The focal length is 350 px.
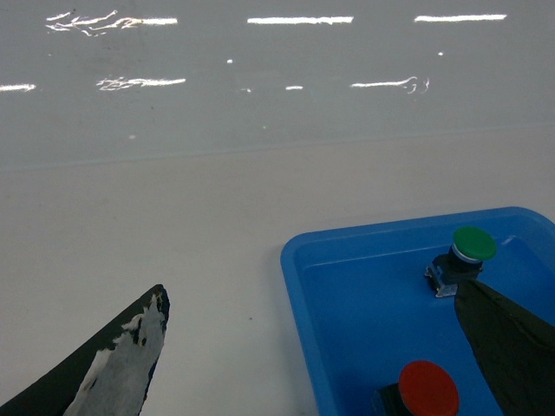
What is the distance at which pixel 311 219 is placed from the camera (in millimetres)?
438

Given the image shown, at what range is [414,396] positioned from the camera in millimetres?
224

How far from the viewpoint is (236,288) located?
14.18 inches

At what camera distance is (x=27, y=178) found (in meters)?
0.465

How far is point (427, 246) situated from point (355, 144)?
0.748 feet

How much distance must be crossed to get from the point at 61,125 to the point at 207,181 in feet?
0.704

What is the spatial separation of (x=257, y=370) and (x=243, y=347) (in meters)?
0.025

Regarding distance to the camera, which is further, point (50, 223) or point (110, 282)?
point (50, 223)

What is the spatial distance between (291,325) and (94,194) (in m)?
0.308

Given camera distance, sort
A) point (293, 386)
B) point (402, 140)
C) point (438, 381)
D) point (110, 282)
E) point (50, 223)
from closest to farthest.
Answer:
point (438, 381) → point (293, 386) → point (110, 282) → point (50, 223) → point (402, 140)

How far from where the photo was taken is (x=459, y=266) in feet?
1.097

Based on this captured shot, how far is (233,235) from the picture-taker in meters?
0.412

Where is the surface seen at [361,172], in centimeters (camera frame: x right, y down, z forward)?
(11.0, -6.6, 51.7)

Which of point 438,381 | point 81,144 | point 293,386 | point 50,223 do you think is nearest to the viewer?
point 438,381

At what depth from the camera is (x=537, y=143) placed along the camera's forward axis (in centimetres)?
60.9

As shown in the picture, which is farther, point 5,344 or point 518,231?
point 518,231

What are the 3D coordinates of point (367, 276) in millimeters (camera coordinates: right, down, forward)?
(87, 65, 377)

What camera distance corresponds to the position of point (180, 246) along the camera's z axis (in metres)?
0.395

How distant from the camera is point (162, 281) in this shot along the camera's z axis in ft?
1.187

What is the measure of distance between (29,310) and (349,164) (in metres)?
0.427

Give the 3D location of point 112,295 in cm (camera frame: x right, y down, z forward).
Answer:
(-17.4, 7.9, 34.8)

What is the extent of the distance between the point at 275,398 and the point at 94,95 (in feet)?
1.443

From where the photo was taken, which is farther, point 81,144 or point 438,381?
point 81,144
